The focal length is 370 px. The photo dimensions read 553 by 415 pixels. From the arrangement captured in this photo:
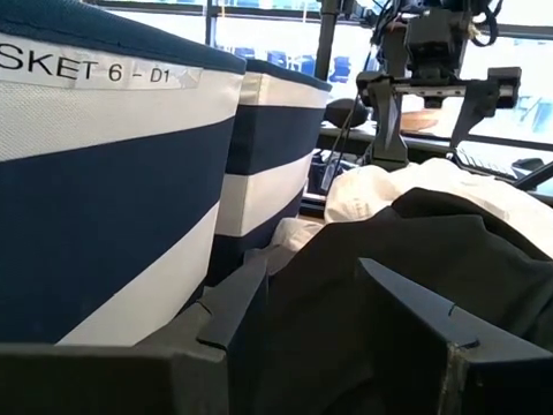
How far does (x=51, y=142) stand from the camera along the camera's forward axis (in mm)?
98

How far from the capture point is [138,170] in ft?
0.474

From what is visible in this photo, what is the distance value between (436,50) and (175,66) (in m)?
0.373

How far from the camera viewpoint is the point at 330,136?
106.5 cm

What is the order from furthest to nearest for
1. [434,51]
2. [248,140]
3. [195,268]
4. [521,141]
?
[521,141]
[434,51]
[248,140]
[195,268]

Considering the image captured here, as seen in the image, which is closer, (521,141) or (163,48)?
(163,48)

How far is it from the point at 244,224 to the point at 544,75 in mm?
2734

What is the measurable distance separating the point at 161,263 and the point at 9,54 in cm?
13.3

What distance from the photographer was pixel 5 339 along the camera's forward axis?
10.1 cm

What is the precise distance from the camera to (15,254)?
9.8 centimetres

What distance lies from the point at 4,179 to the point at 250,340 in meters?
0.071

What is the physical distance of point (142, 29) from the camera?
0.386 ft

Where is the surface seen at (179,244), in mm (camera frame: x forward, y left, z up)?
(215, 57, -22)

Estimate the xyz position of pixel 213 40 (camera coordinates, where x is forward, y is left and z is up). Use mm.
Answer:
(2920, 495, 1306)

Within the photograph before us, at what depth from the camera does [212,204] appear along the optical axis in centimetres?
26.2

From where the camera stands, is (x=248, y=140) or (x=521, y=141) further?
(x=521, y=141)

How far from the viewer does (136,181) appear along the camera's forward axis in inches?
5.72

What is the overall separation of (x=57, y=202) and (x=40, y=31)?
4.6cm

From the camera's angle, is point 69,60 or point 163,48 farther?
point 163,48

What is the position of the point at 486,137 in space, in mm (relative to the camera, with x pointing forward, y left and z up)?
(2513, -1400, 465)

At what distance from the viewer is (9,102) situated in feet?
0.272

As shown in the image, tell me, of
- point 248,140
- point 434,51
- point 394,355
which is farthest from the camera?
point 434,51

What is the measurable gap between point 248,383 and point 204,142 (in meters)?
0.151
